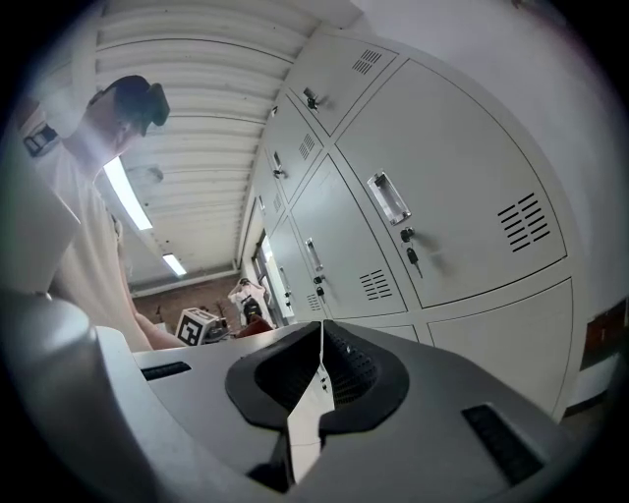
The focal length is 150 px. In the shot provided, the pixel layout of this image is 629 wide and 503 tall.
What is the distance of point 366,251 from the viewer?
287mm

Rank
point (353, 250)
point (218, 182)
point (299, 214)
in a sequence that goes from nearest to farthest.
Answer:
point (353, 250) → point (299, 214) → point (218, 182)

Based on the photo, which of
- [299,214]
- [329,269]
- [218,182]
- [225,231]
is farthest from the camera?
[225,231]

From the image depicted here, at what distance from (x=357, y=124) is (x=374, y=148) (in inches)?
3.00

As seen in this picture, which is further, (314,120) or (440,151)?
(314,120)

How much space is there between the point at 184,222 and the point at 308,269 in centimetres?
267.8

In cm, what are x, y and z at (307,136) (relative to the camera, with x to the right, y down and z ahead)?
(-3.1, -33.3, 36.4)

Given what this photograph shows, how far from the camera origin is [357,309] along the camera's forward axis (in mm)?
327

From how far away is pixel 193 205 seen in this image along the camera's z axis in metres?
1.776

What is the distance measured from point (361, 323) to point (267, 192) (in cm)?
64.2

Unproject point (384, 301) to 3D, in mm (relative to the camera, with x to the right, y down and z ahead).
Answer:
(129, 95, 267)

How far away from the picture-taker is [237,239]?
9.695 feet

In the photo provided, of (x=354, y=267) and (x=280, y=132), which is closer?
(x=354, y=267)

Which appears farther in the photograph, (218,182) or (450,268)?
(218,182)

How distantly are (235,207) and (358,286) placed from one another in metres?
2.504

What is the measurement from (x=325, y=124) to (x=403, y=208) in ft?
0.944

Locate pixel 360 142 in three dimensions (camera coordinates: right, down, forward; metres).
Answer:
(0.083, -0.214, 0.249)

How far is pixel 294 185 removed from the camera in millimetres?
458

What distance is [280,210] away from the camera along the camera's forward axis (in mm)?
558

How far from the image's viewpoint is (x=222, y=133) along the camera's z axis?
1.134 metres

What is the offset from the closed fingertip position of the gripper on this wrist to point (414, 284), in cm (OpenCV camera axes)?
(16.6, 0.1, 11.1)

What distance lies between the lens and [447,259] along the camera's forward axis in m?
0.173

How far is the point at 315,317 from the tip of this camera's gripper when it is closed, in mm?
409

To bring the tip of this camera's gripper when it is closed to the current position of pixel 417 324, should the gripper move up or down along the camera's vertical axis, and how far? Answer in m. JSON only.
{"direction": "down", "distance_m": 0.075}

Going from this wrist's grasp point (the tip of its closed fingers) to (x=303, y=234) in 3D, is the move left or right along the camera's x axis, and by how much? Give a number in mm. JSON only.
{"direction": "left", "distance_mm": 38}

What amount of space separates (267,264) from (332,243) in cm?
255.5

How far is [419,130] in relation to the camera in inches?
6.42
